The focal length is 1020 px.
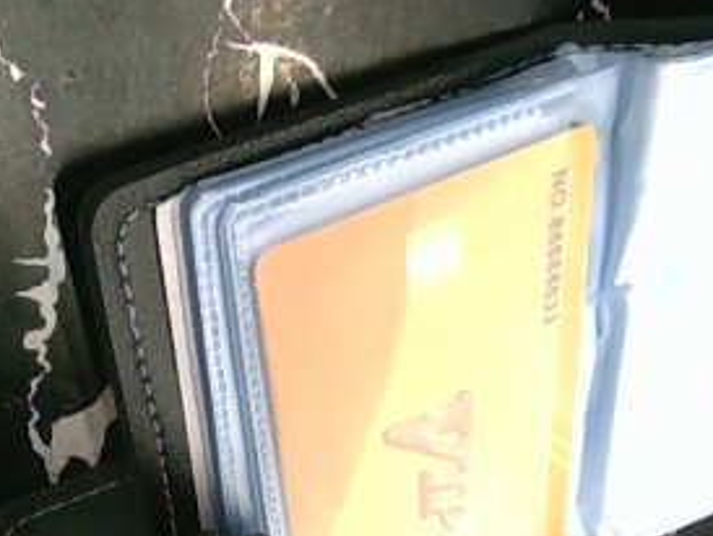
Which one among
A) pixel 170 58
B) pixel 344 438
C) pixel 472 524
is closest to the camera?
pixel 170 58

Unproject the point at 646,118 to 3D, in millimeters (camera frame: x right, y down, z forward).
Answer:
(39, -20, 147)

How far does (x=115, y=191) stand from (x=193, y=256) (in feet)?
0.038

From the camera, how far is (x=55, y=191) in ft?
0.380

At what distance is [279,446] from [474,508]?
1.68 inches

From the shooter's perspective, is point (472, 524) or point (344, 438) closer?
point (344, 438)

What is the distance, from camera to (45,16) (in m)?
0.109

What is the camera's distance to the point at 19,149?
0.112 meters

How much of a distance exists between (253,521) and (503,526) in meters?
0.049

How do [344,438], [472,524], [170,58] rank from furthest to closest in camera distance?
1. [472,524]
2. [344,438]
3. [170,58]

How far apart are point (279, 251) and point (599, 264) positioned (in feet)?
0.186

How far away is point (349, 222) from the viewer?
12.9cm

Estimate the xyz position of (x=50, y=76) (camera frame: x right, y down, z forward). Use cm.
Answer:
(-3.3, -2.1, 11.1)

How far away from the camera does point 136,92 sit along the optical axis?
11.8 centimetres

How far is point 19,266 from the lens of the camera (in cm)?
11.6

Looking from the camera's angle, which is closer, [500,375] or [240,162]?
[240,162]

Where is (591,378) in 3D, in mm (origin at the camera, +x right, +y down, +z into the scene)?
(38, 18, 168)

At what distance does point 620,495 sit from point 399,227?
0.074 m

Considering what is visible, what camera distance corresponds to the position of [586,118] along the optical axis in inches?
5.78

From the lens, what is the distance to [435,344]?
144mm

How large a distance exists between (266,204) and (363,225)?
0.57 inches

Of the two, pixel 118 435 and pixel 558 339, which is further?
pixel 558 339

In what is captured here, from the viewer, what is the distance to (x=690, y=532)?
0.234 meters
